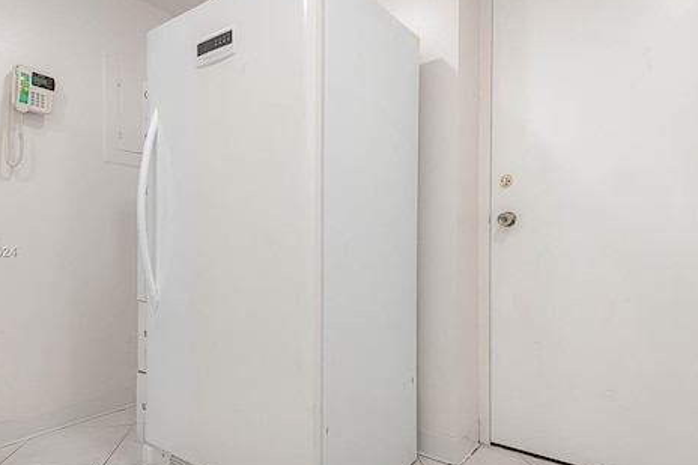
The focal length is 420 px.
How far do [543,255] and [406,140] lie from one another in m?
0.72

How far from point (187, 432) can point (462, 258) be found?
4.08 ft

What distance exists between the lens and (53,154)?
1891 millimetres

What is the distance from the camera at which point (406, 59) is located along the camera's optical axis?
164 centimetres

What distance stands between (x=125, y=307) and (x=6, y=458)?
0.85 meters

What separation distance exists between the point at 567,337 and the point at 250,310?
1248 millimetres

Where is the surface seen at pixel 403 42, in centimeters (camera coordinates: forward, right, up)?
(163, 19, 70)

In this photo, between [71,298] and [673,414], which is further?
[71,298]

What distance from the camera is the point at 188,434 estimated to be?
4.57 ft

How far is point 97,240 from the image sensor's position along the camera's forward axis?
6.79ft

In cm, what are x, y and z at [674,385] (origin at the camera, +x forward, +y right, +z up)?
(154, 110, -53)

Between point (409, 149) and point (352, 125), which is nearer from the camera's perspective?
point (352, 125)

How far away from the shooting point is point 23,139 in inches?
69.7

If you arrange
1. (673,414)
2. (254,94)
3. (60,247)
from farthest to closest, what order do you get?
1. (60,247)
2. (673,414)
3. (254,94)

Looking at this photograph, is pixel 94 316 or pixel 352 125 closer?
pixel 352 125

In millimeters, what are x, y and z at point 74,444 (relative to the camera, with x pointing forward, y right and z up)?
(1673, -1200, -926)

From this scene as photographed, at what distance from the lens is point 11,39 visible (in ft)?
5.74

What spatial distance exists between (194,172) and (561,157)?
4.58 feet

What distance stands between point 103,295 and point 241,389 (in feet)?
4.20

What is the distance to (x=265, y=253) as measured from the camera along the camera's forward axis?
123 cm

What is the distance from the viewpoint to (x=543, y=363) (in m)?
1.75

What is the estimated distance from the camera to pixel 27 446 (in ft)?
5.38

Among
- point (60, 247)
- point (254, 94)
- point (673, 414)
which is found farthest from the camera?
point (60, 247)
